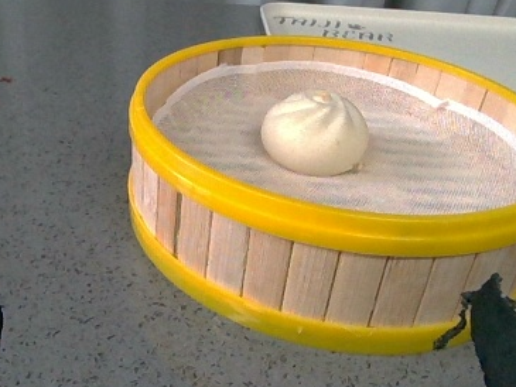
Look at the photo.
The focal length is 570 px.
Work out how far the gripper fingertips are from the small white bun.
Answer: About 8.0 in.
Distance between end-effector fingertips and the yellow-rimmed wooden steamer basket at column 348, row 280?
Answer: About 4.9 in.
